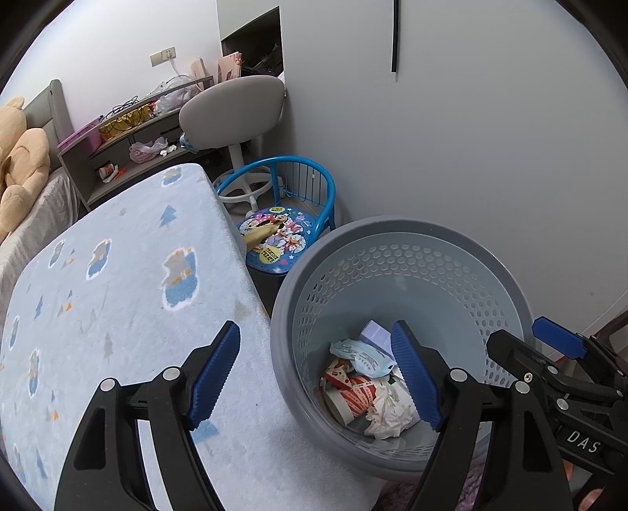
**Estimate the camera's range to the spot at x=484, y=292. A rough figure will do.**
Approximately 24 cm

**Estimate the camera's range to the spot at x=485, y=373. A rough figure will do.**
Approximately 21 cm

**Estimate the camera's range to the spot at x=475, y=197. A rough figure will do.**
Approximately 31 cm

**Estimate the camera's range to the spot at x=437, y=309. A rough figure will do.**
Approximately 31 cm

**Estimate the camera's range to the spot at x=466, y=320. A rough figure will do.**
Approximately 27 cm

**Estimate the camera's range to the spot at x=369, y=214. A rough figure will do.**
Approximately 61 cm

